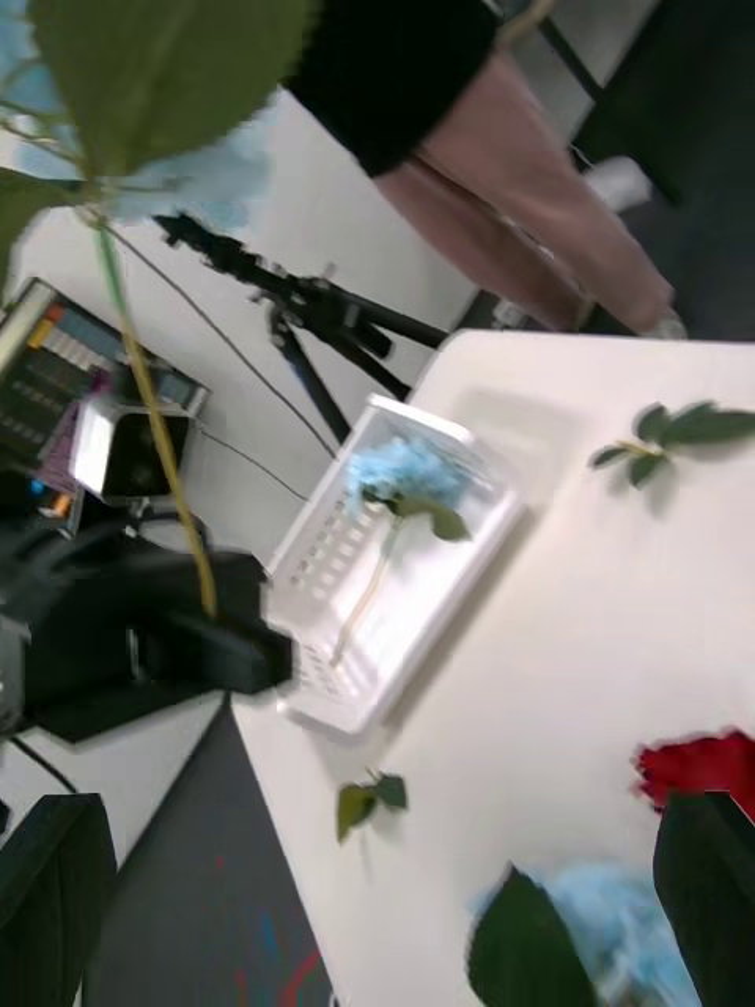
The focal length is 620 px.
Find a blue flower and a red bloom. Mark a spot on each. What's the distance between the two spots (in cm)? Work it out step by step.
Blue flower: at (392, 469), depth ~ 75.3 cm
Red bloom: at (730, 763), depth ~ 37.3 cm
Offset across the image ~ 27.8 cm
Depth offset = 75.3 - 37.3 = 38.0 cm
Straight-line distance = sqrt(offset across the image**2 + depth offset**2) = sqrt(27.8**2 + 38.0**2) = 47.1 cm
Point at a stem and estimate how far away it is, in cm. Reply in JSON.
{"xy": [389, 543], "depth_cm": 85.5}
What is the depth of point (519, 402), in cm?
79.3
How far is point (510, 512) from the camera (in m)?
0.661
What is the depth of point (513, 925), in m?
0.400
